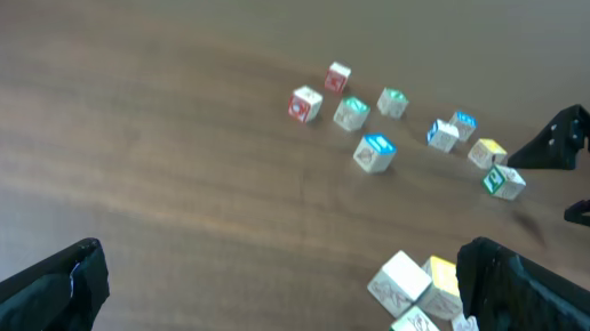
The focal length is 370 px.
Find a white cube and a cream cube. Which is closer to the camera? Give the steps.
White cube: pixel (398, 284), depth ≈ 26.3 cm
Cream cube: pixel (487, 154), depth ≈ 49.8 cm
Depths: 26.3 < 49.8
Answer: white cube
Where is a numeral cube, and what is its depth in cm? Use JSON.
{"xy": [502, 182], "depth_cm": 44.6}
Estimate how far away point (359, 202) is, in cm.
36.8
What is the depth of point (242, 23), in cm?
58.8
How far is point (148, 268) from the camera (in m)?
0.246
